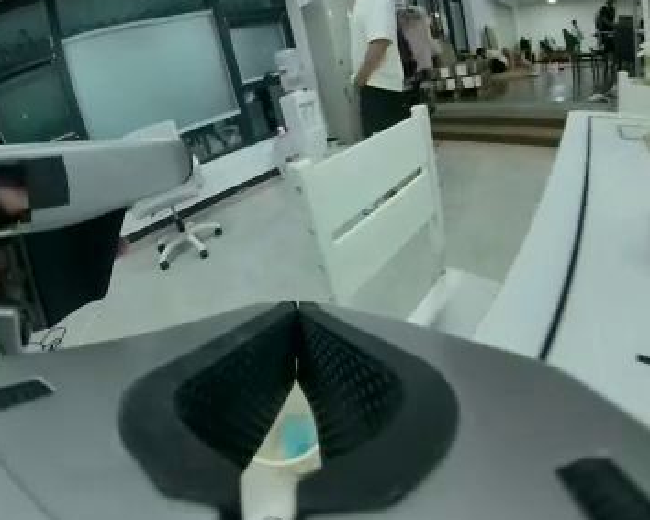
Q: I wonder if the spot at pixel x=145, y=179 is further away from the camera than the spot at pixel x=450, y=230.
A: Nope.
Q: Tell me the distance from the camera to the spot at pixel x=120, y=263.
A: 1.93 m.
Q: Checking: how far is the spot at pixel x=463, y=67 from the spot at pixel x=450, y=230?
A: 2.89 m.
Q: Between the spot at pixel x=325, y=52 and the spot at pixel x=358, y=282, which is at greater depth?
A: The spot at pixel x=325, y=52.
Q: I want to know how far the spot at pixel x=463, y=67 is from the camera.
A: 2.86 m.
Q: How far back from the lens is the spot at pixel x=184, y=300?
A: 1.50 m.
